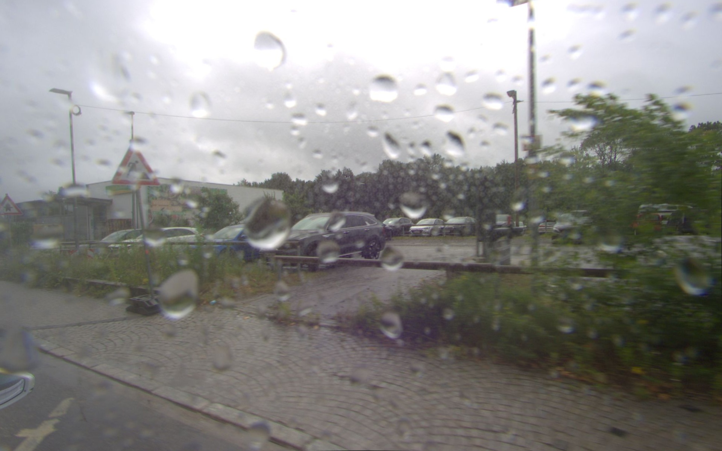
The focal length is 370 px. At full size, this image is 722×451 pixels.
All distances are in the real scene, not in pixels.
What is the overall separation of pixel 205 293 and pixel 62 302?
3261mm

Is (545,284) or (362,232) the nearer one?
(545,284)

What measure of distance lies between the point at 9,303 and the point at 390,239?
1919 centimetres

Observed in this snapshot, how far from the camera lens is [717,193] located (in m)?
3.76

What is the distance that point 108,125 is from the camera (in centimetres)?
631

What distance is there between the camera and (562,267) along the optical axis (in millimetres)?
3999

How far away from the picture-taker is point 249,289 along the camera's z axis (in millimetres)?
7954

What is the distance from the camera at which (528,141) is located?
5.35m

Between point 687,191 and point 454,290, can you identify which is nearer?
point 687,191

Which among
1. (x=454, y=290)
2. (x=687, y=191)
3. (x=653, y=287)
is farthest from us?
(x=454, y=290)

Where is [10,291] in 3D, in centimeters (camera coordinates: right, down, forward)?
(-918, 150, 966)

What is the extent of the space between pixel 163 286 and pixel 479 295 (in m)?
6.75

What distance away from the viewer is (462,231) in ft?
80.8

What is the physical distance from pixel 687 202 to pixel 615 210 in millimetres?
677

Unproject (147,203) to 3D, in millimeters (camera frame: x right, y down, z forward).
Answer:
(-27344, -3530, 47167)

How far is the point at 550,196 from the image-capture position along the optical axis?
4108 millimetres

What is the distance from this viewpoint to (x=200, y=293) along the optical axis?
7732mm

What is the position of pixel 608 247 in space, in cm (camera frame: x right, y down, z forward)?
(266, 15, 398)

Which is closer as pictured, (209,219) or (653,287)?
(653,287)

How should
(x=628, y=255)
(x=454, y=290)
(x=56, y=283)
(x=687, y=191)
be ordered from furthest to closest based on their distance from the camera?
(x=56, y=283) > (x=454, y=290) > (x=628, y=255) > (x=687, y=191)

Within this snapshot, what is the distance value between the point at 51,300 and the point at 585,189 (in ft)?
34.4

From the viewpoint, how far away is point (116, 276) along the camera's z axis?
8111mm

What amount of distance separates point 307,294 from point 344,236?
436 cm
